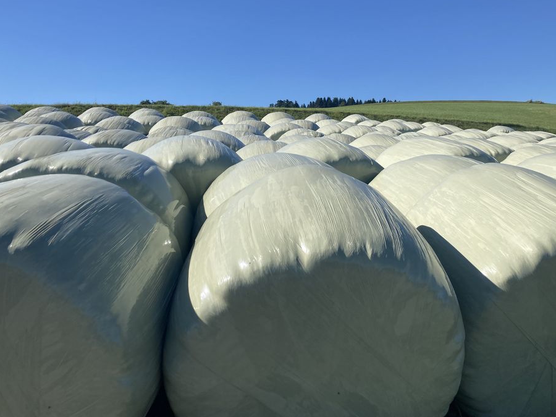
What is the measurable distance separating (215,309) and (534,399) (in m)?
1.52

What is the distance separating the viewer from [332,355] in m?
1.48

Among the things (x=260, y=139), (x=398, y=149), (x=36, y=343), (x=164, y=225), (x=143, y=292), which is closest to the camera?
(x=36, y=343)

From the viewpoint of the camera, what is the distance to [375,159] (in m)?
4.45

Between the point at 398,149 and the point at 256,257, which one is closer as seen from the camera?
the point at 256,257

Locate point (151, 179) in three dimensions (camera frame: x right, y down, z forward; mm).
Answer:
(-763, -175, 2344)

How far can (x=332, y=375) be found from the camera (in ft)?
4.92

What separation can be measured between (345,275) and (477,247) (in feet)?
2.45

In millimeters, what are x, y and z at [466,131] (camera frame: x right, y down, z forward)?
(4852, -1986, 9850)

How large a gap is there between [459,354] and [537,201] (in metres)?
0.80

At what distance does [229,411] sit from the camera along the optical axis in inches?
61.1

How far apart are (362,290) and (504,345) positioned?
790mm

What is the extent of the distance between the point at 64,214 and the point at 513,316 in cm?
184

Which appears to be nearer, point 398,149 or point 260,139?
point 398,149

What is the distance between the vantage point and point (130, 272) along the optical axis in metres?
1.51

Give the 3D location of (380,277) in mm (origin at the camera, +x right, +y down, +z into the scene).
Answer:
(366, 246, 1376)

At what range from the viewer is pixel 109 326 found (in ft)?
4.41

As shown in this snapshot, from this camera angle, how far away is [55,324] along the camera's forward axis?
1282 mm

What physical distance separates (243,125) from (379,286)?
8.09 meters

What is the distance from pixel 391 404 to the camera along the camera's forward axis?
1.56 m

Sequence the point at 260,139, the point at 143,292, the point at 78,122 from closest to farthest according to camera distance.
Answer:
the point at 143,292
the point at 260,139
the point at 78,122

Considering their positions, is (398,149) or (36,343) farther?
(398,149)

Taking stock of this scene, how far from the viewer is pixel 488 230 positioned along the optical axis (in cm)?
173
